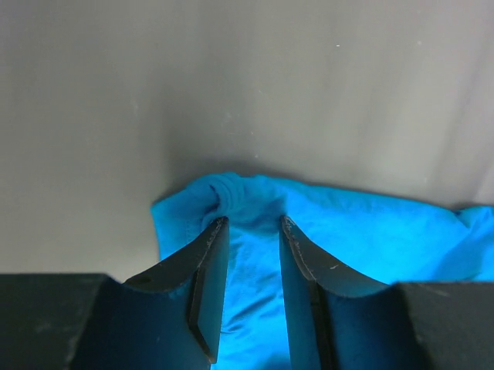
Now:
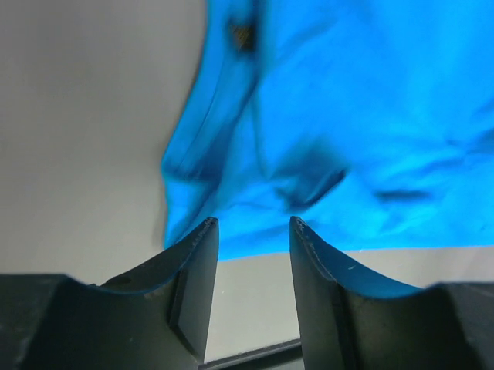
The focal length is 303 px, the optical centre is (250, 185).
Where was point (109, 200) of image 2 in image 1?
out of view
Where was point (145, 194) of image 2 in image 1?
out of view
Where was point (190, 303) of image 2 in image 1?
on the gripper
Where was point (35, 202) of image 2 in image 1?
out of view
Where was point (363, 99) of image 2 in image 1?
hidden
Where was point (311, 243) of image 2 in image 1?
on the gripper
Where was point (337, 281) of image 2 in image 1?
on the gripper
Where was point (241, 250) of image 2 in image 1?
out of view
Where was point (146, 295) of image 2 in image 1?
on the gripper
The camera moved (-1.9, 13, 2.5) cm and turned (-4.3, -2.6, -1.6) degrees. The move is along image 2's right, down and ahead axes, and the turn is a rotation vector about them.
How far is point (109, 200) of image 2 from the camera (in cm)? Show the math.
Match in image 1: out of view, so can't triangulate
Depth by eye: about 16.9 cm
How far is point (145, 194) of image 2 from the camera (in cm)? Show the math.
Match in image 1: out of view, so can't triangulate
Depth by eye: about 17.6 cm
